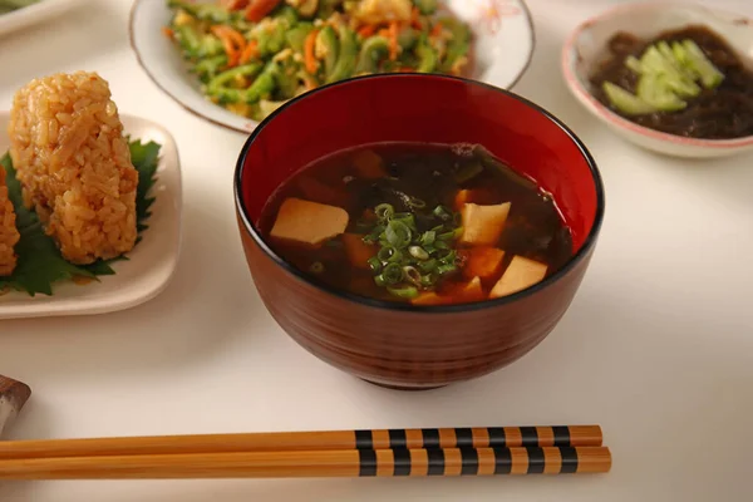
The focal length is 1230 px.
closest to cam between the bowl rim at <409, 306> and the tofu cube at <309, 222>? Answer: bowl rim
Okay, and how long is the bowl rim at <409, 306>? Answer in cm. Number only. Answer: 10.9
